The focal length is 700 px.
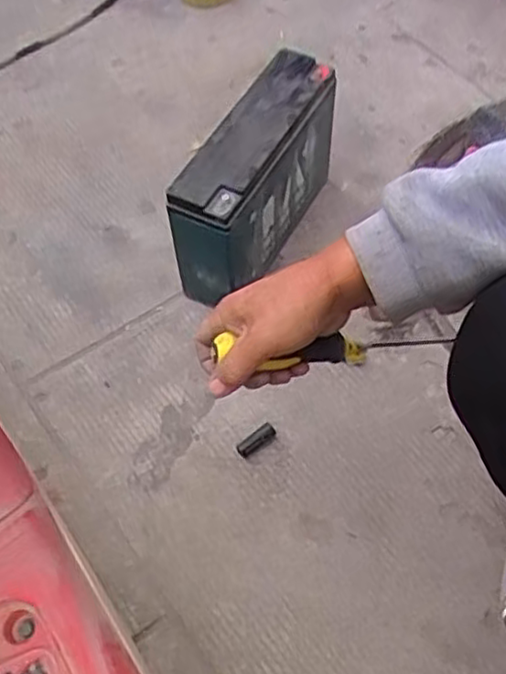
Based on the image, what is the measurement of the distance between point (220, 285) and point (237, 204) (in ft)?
0.37

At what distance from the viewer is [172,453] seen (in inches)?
29.30

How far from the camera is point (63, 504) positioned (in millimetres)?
715

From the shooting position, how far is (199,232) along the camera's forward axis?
74.9 centimetres

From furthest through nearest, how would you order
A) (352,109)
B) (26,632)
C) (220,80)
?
(220,80) > (352,109) > (26,632)

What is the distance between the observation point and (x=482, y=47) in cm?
115.6

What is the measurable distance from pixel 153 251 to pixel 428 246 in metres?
0.53

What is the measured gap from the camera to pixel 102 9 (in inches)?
49.92

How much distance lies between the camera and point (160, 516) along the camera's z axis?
2.312 feet

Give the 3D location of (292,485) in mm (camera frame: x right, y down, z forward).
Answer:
(41, 156, 722)

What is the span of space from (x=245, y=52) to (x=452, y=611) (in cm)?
93.5

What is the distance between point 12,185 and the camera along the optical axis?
0.98 m

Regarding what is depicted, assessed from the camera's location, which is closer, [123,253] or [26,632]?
[26,632]

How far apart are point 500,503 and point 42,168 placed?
0.73 meters

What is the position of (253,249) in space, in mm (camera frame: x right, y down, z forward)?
(1, -99, 810)

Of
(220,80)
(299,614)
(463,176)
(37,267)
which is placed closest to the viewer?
(463,176)

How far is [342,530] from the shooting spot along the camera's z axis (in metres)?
0.69

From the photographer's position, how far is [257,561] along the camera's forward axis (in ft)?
2.23

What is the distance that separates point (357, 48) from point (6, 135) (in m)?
0.56

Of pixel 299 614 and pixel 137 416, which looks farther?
pixel 137 416

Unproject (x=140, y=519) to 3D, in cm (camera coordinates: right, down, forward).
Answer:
(-11.6, 18.8, 70.5)

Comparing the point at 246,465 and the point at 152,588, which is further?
the point at 246,465

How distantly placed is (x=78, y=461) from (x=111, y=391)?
0.09 metres
